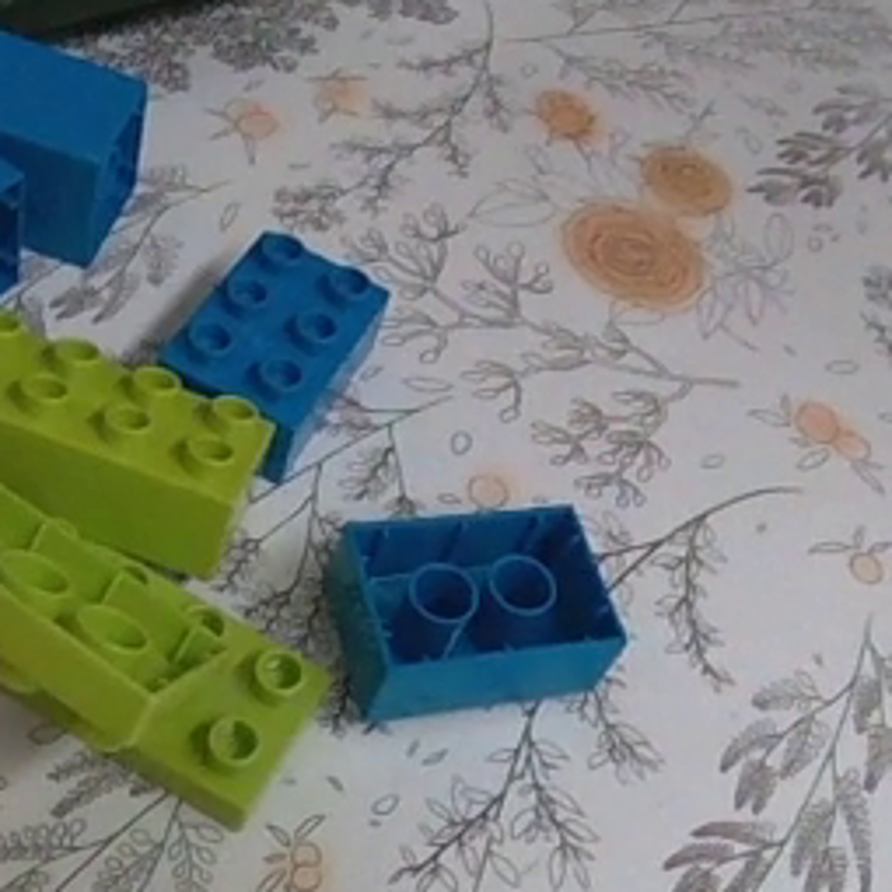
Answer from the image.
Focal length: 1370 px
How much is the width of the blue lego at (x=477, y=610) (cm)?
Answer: My estimate is 3.5cm.
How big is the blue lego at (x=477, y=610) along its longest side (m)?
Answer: About 0.051m.
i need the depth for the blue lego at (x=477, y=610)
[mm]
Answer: 255mm from the camera.
